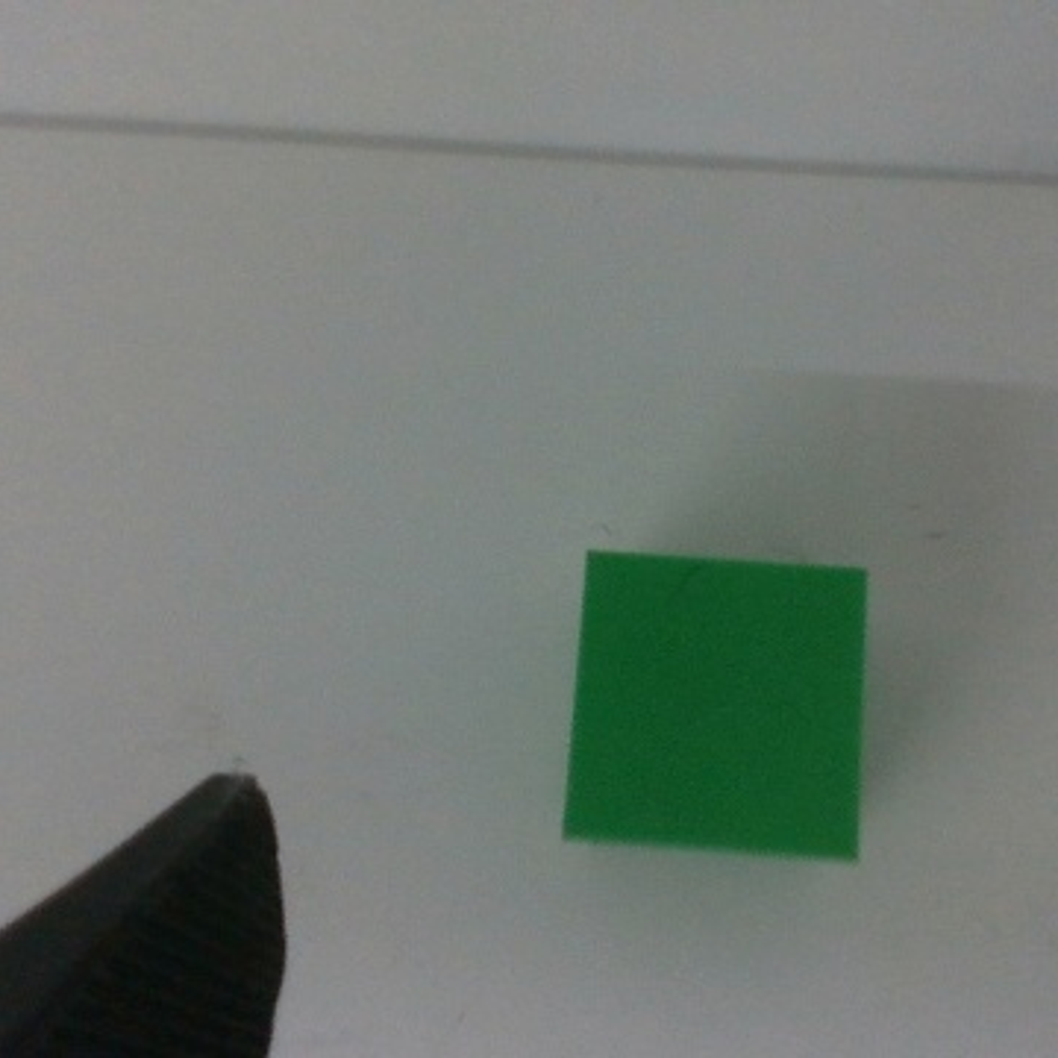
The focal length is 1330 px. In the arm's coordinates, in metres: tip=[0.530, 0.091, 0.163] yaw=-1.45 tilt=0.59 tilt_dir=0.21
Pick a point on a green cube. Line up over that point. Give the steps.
Green cube: pixel (715, 739)
Where the gripper would land: (686, 861)
Offset right in the picture: about 0.006 m
Offset up in the picture: about 0.021 m
Picture right, in the arm's axes = (cos(yaw), sin(yaw)) = (cos(-1.45), sin(-1.45)) = (0.121, -0.993)
Picture up, in the arm's axes = (-sin(yaw), cos(yaw)) = (0.993, 0.121)
Move = offset right * picture right + offset up * picture up = 0.006 * (0.121, -0.993) + 0.021 * (0.993, 0.121) = (0.022, -0.003) m
Goal = tip + move = (0.530, 0.091) + (0.022, -0.003) = (0.552, 0.088) m
Length of the move = sqrt(0.022^2 + (-0.003)^2) = 0.022 m
Lined up already (within 0.02 m)? 0.022 >= 0.02, so no
